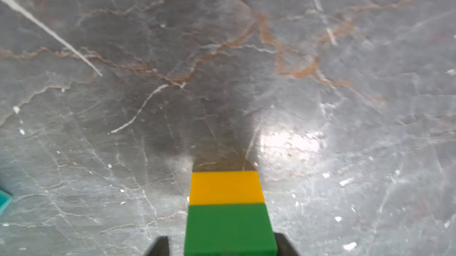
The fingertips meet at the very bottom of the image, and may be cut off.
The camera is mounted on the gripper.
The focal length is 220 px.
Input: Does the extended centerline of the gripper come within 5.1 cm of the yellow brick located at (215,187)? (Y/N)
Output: Y
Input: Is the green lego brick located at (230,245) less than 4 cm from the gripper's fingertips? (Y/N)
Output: Y
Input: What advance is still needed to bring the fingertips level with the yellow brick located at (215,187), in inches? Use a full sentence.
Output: The along-axis distance from the fingertips to the yellow brick located at (215,187) works out to 0.5 in.
